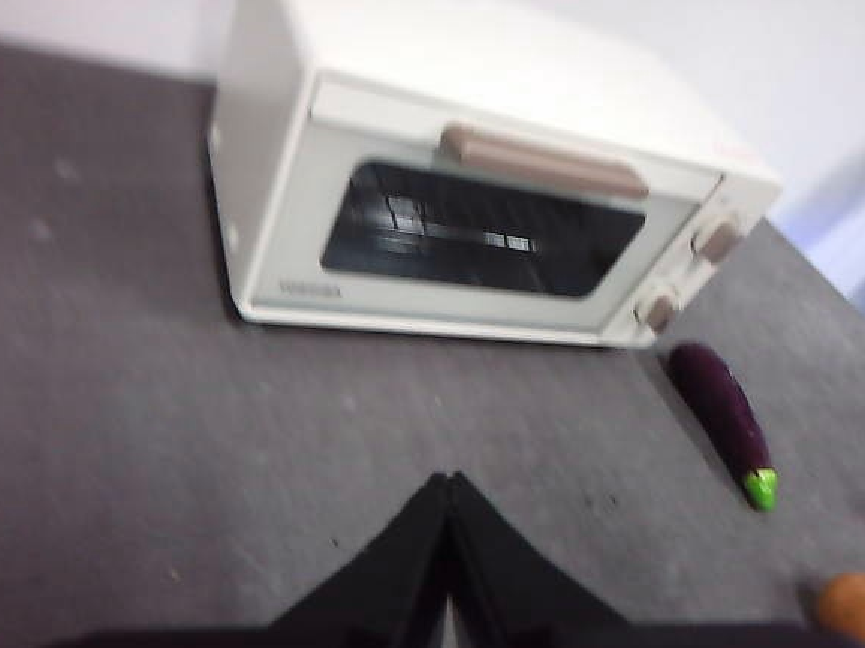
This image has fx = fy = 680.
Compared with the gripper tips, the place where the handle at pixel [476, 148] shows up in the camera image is higher.
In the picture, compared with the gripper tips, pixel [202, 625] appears lower.
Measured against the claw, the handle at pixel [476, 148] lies right.
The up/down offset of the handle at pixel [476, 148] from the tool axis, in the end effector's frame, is 4.9 centimetres up.
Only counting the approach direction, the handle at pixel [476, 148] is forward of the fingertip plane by 26.8 centimetres.
